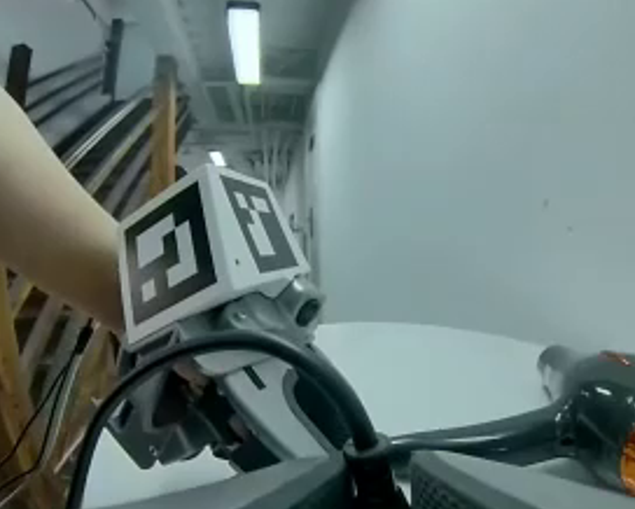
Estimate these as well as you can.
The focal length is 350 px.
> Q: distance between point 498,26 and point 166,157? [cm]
The real-world distance between point 498,26 and point 166,157 is approximately 282.4 cm.
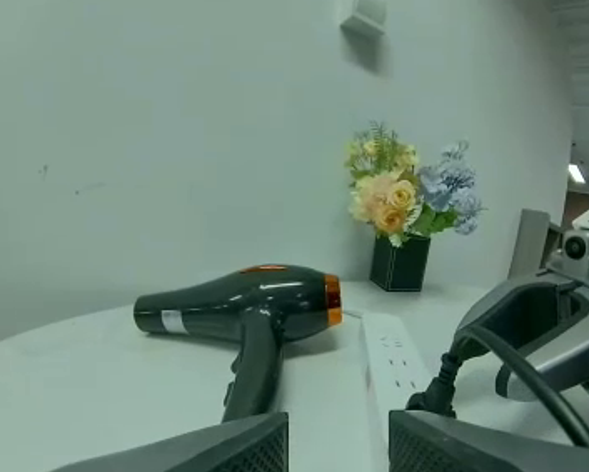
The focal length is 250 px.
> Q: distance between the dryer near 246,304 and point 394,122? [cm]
The real-world distance between the dryer near 246,304 and point 394,122 is approximately 55.9 cm.
